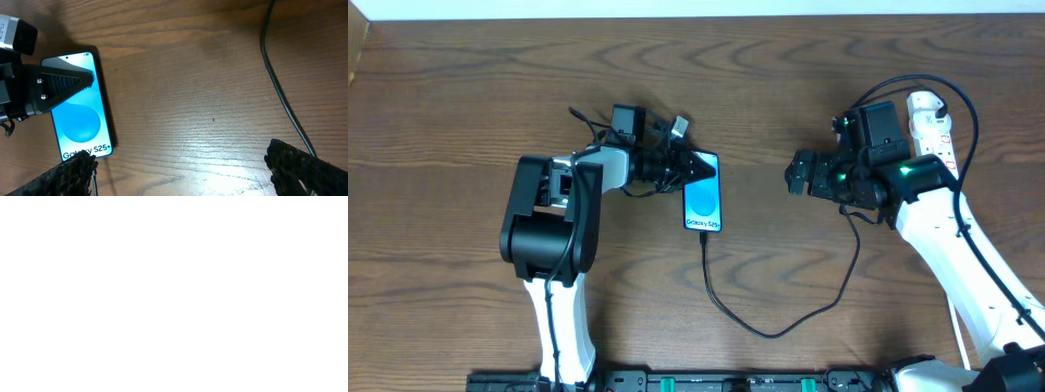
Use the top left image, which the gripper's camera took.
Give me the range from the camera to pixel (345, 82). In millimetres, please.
I'd say 169 millimetres.
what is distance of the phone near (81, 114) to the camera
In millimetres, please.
Estimated at 260 millimetres.
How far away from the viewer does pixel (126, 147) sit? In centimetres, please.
27 centimetres.
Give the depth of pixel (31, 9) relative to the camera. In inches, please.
It's 12 inches away.
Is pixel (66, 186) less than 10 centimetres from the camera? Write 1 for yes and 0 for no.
1
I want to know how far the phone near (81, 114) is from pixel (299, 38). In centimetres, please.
My estimate is 29 centimetres.
